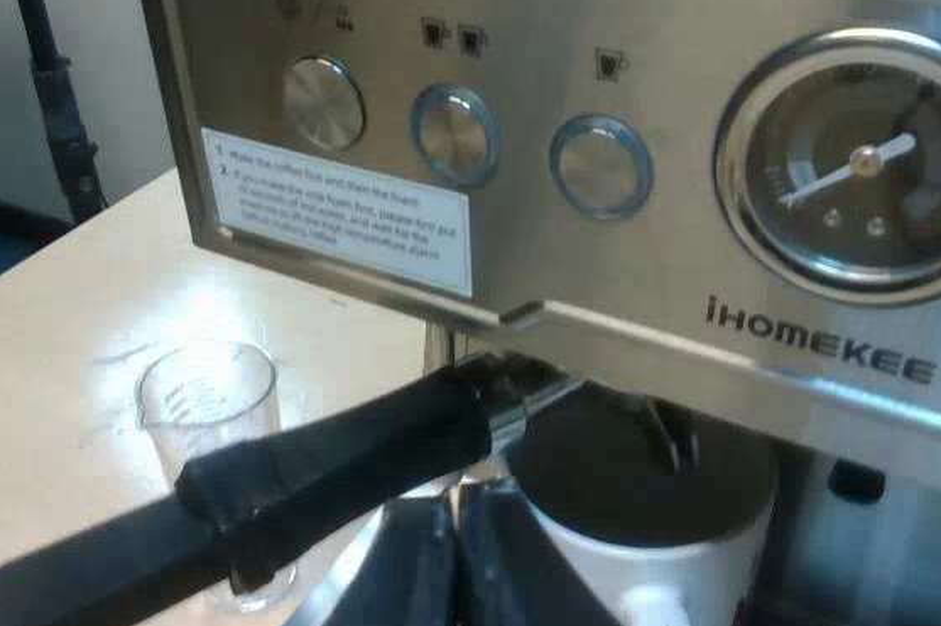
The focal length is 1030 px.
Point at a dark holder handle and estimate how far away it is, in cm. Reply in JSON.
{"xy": [279, 500], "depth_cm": 22.9}
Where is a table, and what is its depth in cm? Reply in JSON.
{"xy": [9, 382], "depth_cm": 57.6}
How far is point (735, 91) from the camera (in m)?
0.168
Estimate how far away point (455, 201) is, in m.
0.210
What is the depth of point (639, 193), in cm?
18.7
